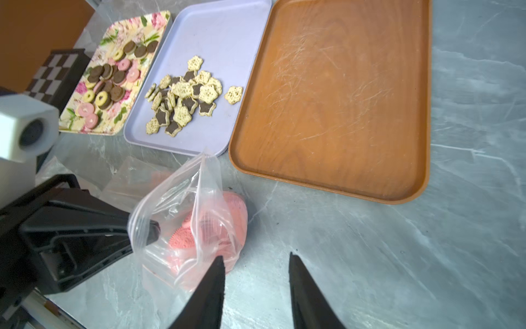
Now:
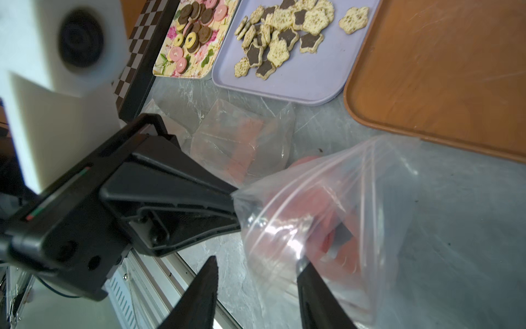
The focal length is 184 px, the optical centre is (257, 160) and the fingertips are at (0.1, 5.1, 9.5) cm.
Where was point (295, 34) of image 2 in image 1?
[194, 102]
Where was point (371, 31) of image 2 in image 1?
[243, 104]
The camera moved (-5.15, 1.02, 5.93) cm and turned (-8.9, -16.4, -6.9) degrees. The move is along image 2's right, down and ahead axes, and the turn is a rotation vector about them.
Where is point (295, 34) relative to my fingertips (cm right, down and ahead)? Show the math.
Same point in image 1: (194, 102)
Lens distortion: small
With the camera's turn undone = (194, 102) rotated by (8.9, 16.4, 6.9) degrees = (256, 68)
Disparity in x = 256 − 295 = -39 px
Pixels from centre = 256 − 257 = -1 px
Depth = (focal length × move right − pixels from centre × move ahead) / disparity = (184 × (-5.15) − (-1) × 5.93) / (-39) = (-947.6 − (-5.93)) / (-39) = -941.67 / (-39) = 24.1 cm
Right of the camera ≈ 5.0 cm
Down from the camera ≈ -15.3 cm
Offset = (right, down, depth) − fingertips = (5.0, -15.3, 24.1) − (0.1, 5.1, 9.5) = (4.9, -20.4, 14.6) cm
Would closing now pinch that exact spot? no
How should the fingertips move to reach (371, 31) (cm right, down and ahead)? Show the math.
Same point in image 1: (243, 104)
Lens distortion: small
With the camera's turn undone = (243, 104) rotated by (8.9, 16.4, 6.9) degrees = (306, 71)
Disparity in x = 306 − 371 = -65 px
Pixels from centre = 306 − 257 = 49 px
Depth = (focal length × move right − pixels from centre × move ahead) / disparity = (184 × (-5.15) − 49 × 5.93) / (-65) = (-947.6 − 290.57) / (-65) = -1238.17 / (-65) = 19.0 cm
Right of the camera ≈ 11.8 cm
Down from the camera ≈ -12.4 cm
Offset = (right, down, depth) − fingertips = (11.8, -12.4, 19.0) − (0.1, 5.1, 9.5) = (11.7, -17.5, 9.5) cm
Would closing now pinch that exact spot? no
